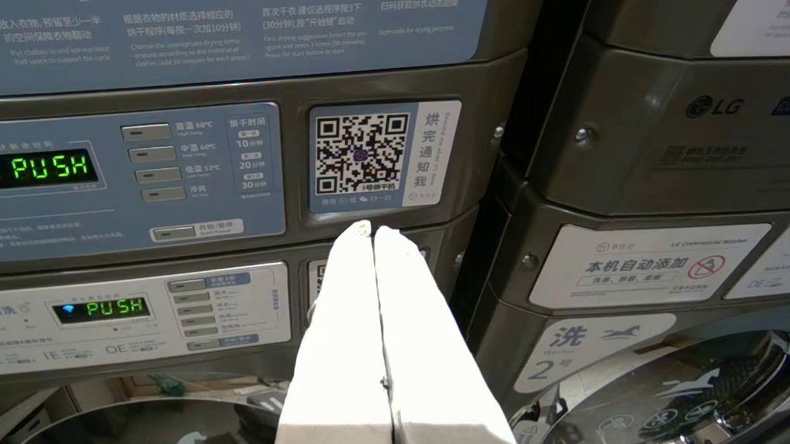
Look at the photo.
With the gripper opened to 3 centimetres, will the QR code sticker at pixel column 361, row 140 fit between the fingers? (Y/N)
N
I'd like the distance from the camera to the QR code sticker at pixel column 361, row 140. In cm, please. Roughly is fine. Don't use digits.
thirty-three centimetres
